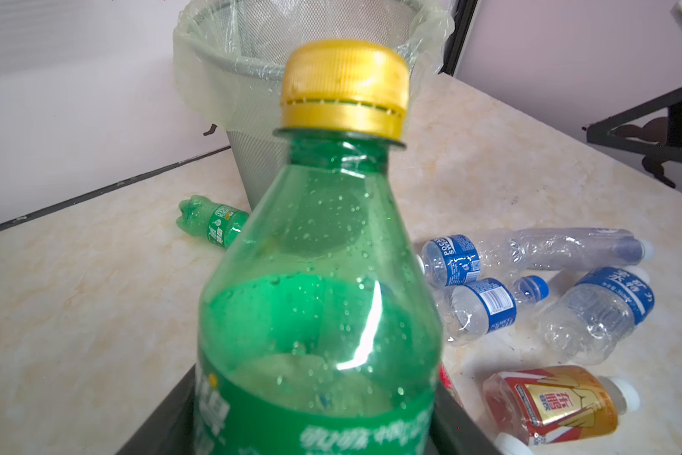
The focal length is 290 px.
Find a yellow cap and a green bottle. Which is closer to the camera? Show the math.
Yellow cap: at (346, 78), depth ≈ 6.2 cm
Green bottle: at (208, 219), depth ≈ 43.3 cm
Compare the depths: 6.2 < 43.3
Answer: yellow cap
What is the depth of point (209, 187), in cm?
56.1
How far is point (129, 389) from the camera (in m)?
0.343
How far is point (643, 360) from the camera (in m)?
0.344
